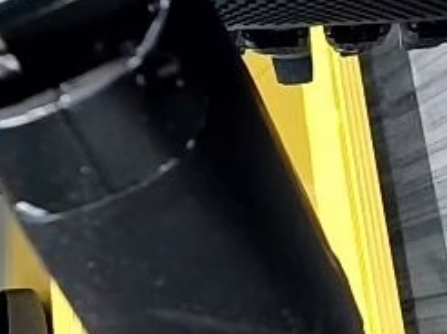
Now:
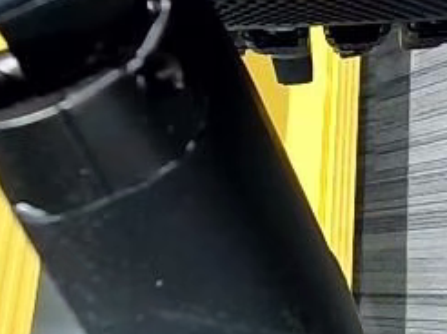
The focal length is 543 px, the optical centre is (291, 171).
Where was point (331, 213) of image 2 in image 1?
[364, 230]
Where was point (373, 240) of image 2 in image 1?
[414, 247]
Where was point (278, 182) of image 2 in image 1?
on the gripper
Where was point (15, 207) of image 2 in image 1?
on the gripper
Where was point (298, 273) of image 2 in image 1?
on the gripper
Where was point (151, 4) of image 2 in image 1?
on the gripper
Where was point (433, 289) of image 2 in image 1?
out of view
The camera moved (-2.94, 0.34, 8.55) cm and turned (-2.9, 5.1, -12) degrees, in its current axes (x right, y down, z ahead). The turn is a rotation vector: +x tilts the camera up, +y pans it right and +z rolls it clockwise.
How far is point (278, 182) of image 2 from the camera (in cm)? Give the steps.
Same point in image 1: it moves with the camera, so can't triangulate
Estimated depth ≈ 6.9 cm
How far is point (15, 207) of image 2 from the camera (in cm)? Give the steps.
Same point in image 1: it moves with the camera, so can't triangulate
Estimated depth ≈ 5.9 cm
